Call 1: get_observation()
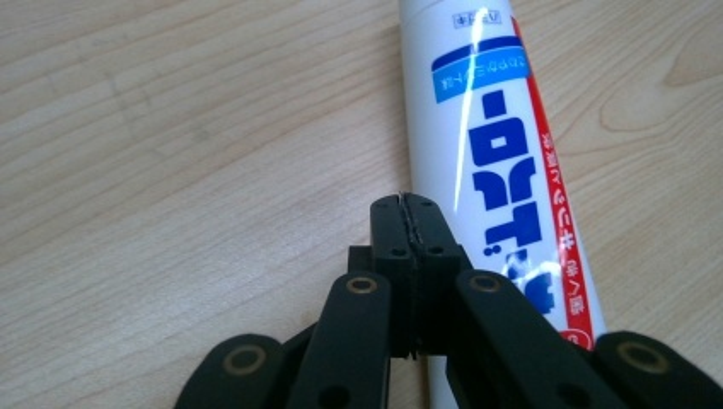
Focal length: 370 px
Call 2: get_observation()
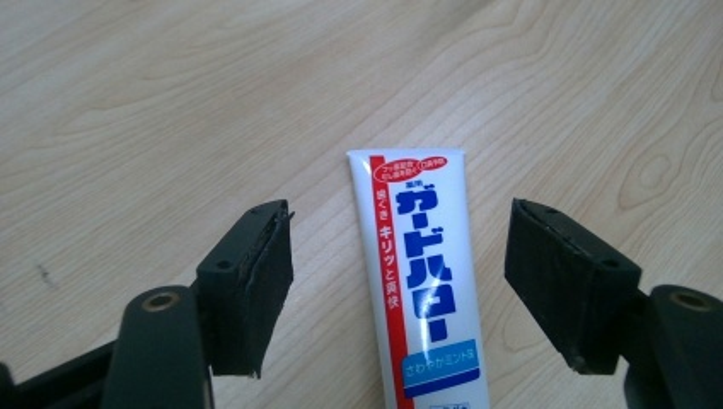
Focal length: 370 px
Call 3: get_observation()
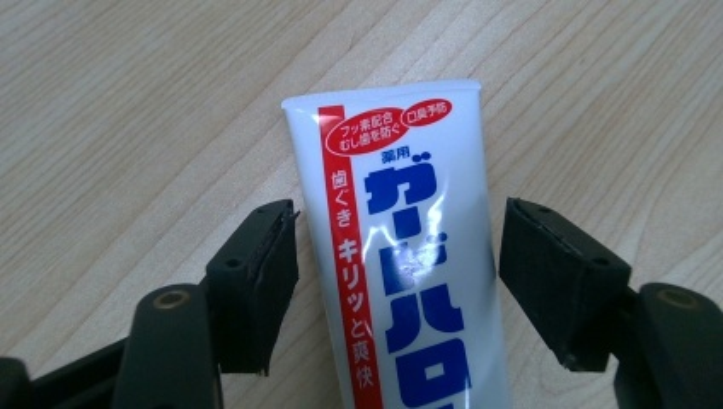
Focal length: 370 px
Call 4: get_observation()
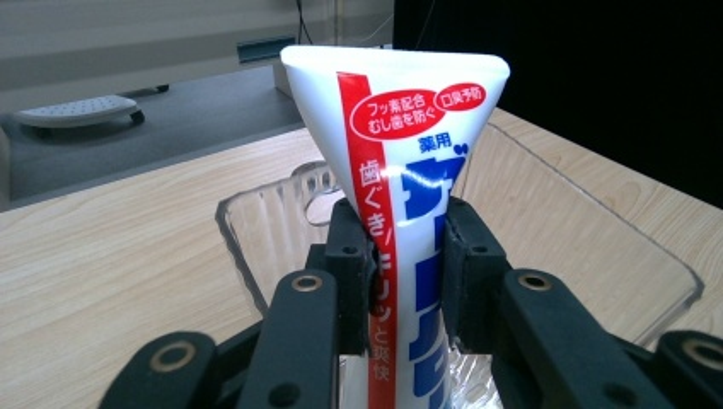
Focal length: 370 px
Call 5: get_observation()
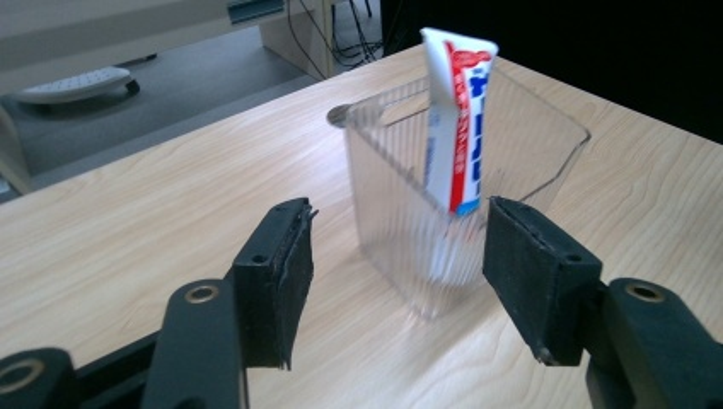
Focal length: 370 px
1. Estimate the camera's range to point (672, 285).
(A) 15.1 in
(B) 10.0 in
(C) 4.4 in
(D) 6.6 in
B
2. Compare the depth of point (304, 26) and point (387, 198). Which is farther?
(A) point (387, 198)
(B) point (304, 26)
B
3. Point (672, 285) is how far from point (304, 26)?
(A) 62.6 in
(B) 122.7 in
A
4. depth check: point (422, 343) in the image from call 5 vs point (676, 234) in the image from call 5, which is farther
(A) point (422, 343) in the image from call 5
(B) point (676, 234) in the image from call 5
B
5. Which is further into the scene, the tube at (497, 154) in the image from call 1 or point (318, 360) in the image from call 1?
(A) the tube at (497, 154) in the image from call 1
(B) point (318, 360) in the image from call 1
A
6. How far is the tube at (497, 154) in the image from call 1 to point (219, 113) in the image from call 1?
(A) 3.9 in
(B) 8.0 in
A
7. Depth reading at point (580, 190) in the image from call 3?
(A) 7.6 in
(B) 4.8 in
B
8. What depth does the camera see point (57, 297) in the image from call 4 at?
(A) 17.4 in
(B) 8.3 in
B
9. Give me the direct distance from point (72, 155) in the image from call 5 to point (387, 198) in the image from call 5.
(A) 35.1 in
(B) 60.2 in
B
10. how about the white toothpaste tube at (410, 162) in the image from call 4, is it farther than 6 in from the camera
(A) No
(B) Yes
A
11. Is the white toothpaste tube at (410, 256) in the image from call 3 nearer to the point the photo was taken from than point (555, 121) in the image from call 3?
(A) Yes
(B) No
A
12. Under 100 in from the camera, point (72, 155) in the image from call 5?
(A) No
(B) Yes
B
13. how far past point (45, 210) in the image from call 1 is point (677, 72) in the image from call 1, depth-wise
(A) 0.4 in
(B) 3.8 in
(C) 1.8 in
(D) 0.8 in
C
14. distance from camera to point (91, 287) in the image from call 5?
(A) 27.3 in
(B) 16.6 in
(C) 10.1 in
C
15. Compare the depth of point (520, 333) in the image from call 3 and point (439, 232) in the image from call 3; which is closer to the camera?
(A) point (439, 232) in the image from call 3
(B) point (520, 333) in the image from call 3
A
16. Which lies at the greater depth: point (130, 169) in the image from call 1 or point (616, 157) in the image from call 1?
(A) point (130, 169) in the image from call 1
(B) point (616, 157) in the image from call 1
B
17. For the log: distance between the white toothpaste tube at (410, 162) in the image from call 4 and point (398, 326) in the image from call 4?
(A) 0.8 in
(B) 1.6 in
B
